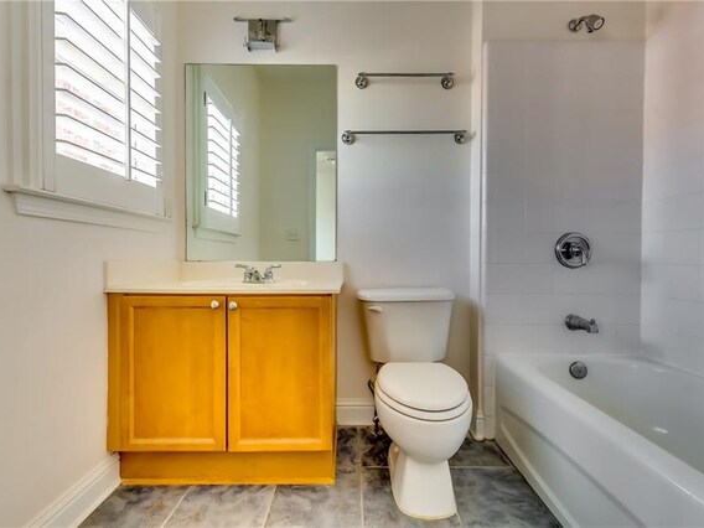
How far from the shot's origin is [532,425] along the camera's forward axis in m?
1.33

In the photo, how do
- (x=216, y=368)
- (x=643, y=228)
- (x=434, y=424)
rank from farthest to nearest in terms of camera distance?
1. (x=643, y=228)
2. (x=216, y=368)
3. (x=434, y=424)

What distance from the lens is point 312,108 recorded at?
5.89 feet

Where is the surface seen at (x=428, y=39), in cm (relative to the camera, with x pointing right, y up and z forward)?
(41, 120, 180)

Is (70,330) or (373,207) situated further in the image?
(373,207)

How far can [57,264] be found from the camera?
1.06 metres

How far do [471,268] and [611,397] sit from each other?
0.85 m

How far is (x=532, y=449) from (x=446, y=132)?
1.52 m

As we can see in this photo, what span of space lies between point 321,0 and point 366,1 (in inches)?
9.4

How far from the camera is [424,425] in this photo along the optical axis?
1.11m

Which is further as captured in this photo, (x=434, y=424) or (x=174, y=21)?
(x=174, y=21)

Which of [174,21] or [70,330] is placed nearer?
[70,330]

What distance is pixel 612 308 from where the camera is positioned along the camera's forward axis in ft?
5.53

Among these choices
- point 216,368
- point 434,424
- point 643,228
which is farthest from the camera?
point 643,228

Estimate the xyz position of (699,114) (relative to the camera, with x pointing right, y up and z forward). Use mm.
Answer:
(1431, 615, 1392)

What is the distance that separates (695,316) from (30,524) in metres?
2.48

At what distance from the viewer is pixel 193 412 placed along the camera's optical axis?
132 centimetres

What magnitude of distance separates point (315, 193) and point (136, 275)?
3.01 ft

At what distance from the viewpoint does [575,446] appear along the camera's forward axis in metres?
1.06

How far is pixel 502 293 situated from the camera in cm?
169

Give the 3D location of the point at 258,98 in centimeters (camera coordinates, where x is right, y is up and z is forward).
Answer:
(-50, 88, 180)

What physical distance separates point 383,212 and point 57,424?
61.4 inches

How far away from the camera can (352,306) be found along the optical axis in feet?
6.03
